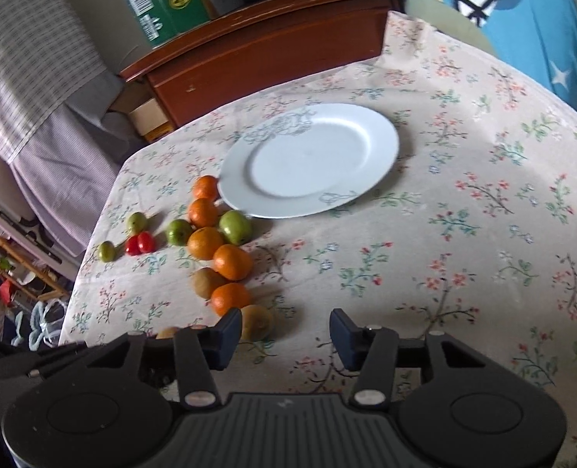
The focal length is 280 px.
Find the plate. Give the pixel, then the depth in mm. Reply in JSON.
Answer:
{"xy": [308, 159], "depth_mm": 311}

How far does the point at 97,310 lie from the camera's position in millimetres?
276

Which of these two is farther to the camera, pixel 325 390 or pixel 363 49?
pixel 363 49

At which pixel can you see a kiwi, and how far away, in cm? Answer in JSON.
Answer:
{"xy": [255, 321], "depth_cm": 18.6}

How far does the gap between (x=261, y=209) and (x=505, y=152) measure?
265 mm

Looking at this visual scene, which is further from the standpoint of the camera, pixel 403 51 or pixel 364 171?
pixel 403 51

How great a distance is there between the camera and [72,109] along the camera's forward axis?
0.47 m

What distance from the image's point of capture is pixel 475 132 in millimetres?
263

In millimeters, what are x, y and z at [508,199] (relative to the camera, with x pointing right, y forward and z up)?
(196, 200, 33)

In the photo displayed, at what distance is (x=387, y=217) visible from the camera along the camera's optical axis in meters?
0.23

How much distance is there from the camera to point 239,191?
29.9cm

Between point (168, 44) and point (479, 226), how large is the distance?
48.0cm

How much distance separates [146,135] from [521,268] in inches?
29.66

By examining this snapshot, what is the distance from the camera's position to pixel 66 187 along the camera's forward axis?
1.814 ft

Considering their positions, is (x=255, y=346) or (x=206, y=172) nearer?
(x=255, y=346)

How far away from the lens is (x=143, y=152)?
0.49 metres

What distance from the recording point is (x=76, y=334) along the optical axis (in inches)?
10.17

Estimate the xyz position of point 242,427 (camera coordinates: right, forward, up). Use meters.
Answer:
(-0.009, 0.046, -0.038)

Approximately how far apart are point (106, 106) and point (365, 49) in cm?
58.7
